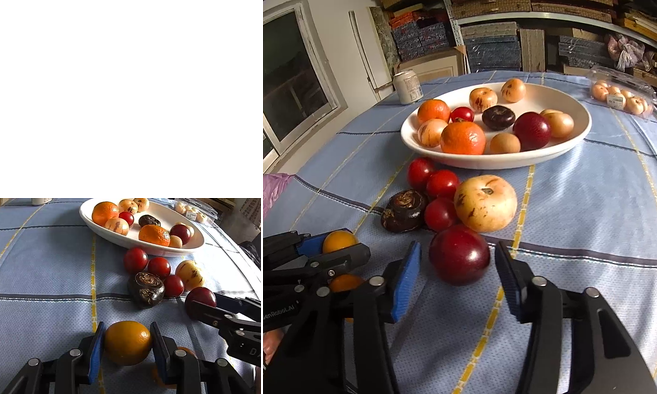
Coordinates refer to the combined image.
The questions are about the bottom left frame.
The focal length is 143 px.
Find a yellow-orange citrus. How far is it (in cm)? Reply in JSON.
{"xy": [127, 342], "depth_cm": 9.4}
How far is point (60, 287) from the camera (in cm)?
15.0
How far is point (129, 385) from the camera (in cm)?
10.2
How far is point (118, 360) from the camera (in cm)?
9.6
